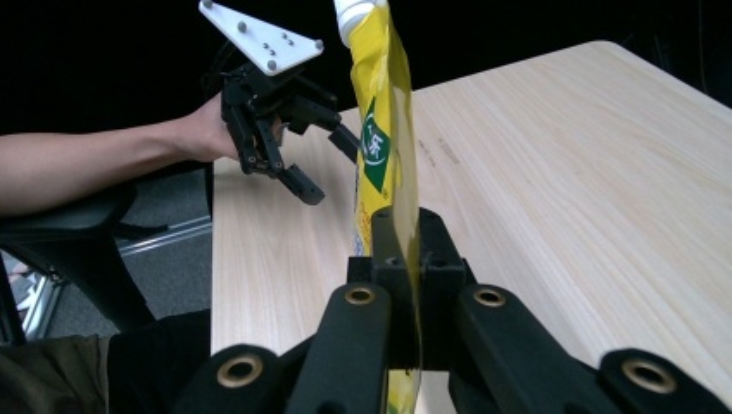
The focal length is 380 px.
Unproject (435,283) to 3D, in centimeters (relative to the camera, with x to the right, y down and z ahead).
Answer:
(1.4, 1.6, 7.7)

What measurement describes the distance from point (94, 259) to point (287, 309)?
33.0cm

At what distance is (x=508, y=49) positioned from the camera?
1087mm

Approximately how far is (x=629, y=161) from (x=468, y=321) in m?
0.425

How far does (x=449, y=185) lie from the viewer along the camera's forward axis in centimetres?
41.2

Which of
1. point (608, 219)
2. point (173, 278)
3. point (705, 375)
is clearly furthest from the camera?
point (173, 278)

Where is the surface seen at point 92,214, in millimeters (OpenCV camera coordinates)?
(-307, 9, 419)

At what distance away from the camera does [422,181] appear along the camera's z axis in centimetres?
42.2

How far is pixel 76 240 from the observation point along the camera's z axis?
463 millimetres

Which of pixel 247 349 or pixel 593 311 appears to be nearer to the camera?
pixel 247 349

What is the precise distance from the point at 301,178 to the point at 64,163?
0.934 ft

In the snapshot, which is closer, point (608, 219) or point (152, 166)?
point (608, 219)

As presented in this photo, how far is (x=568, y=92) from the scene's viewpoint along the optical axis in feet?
1.599

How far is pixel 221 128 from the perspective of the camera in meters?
0.373

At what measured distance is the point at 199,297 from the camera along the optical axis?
1.163 meters

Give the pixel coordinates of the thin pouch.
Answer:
(385, 164)

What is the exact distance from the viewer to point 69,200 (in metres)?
0.426

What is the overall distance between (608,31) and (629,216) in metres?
1.168
